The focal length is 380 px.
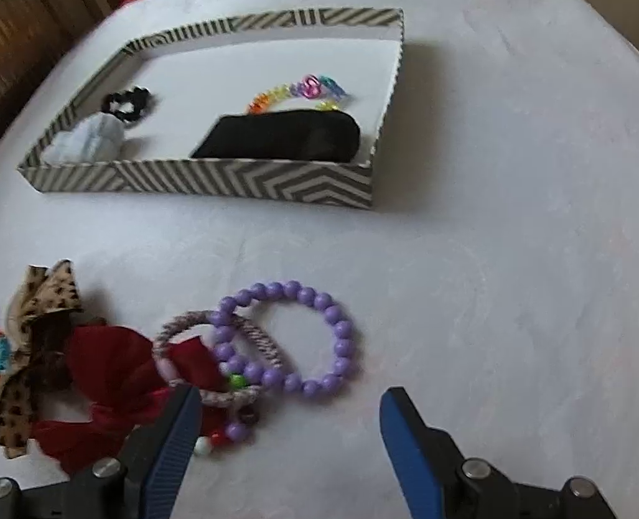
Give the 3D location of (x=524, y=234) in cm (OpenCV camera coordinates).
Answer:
(12.2, -1.7, 20.4)

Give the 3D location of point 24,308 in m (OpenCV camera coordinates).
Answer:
(-0.192, 0.028, 0.194)

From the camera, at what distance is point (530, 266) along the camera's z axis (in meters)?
0.19

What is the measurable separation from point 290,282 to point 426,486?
139 millimetres

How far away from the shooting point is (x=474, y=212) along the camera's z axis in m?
0.21

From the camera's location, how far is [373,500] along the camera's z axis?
14.4 centimetres

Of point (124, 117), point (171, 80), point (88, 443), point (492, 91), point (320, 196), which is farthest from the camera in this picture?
point (171, 80)

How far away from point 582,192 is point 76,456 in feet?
1.14

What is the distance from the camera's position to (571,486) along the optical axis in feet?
0.20

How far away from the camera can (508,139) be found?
0.803 ft

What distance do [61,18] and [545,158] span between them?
0.89 meters

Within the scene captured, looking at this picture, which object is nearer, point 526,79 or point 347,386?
point 347,386

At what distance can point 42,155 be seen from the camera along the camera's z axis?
27.6 centimetres

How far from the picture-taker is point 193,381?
6.56 inches

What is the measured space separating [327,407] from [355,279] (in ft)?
0.23

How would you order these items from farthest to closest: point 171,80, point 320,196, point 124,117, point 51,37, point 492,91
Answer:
1. point 51,37
2. point 171,80
3. point 124,117
4. point 492,91
5. point 320,196

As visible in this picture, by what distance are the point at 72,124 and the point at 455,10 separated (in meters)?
0.44

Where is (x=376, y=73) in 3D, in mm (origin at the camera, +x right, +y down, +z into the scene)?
(52, -161, 300)

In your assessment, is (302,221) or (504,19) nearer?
(302,221)

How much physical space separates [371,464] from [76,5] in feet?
3.17

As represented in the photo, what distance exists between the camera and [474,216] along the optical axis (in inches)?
8.44

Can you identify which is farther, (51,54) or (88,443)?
(51,54)

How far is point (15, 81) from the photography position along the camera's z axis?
48.9cm
